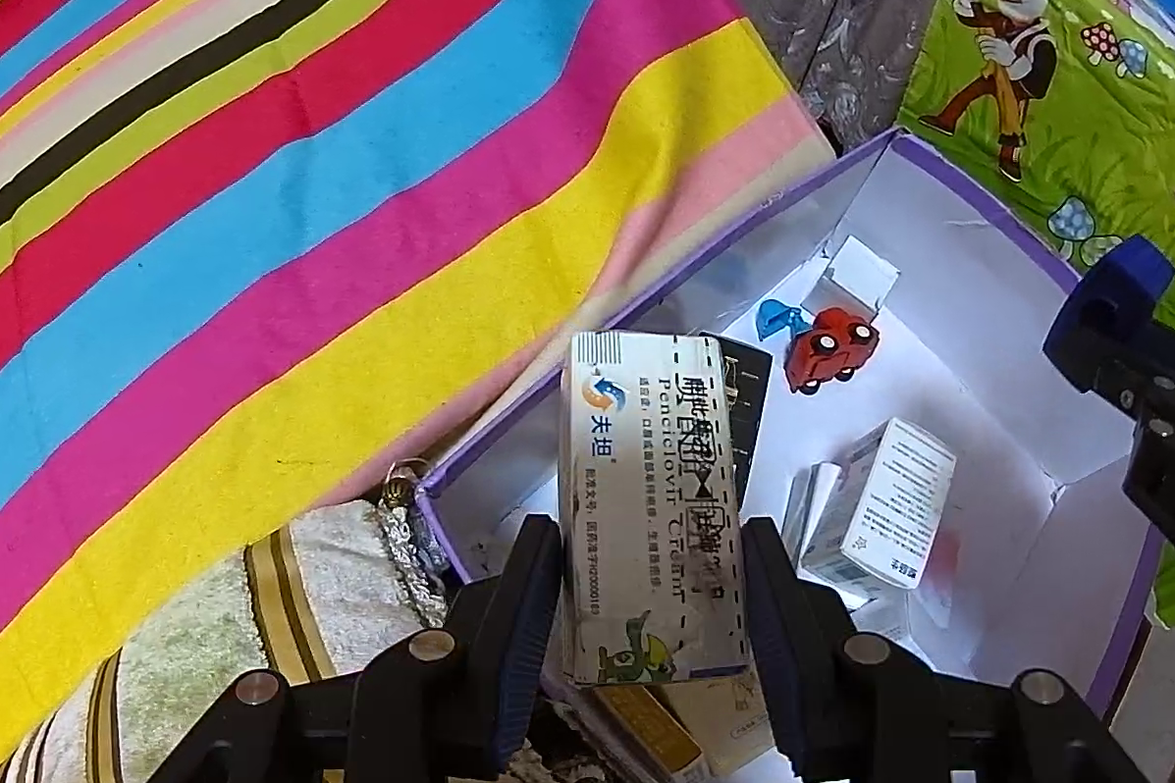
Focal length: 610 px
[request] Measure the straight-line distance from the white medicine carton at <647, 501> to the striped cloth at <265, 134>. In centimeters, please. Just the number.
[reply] 24.8
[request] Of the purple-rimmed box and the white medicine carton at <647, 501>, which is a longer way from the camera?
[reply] purple-rimmed box
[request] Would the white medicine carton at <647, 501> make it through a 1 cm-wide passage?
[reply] No.
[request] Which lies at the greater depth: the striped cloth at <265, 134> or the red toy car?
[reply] red toy car
